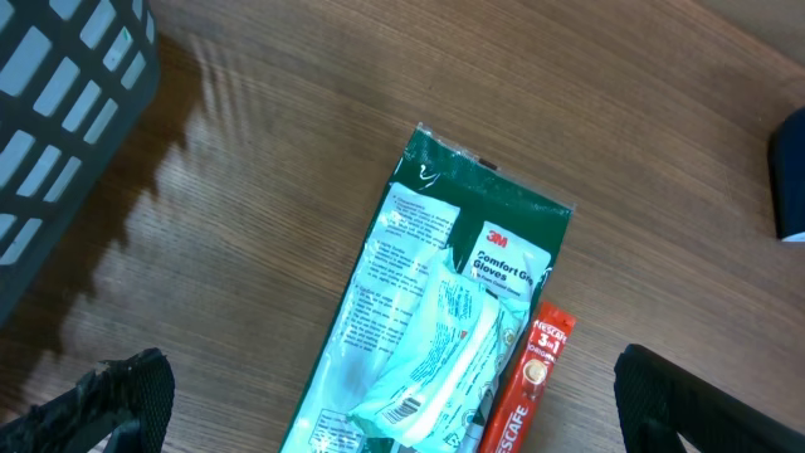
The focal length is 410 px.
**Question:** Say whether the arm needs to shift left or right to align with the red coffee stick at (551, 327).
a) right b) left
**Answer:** a)

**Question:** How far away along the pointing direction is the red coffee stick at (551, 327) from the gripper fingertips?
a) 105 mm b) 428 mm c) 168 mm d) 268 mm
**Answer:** c)

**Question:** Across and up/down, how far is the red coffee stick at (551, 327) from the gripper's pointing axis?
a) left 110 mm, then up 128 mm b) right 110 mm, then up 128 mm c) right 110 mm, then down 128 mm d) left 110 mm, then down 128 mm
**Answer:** c)

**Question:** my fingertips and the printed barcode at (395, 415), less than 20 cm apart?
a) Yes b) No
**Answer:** a)

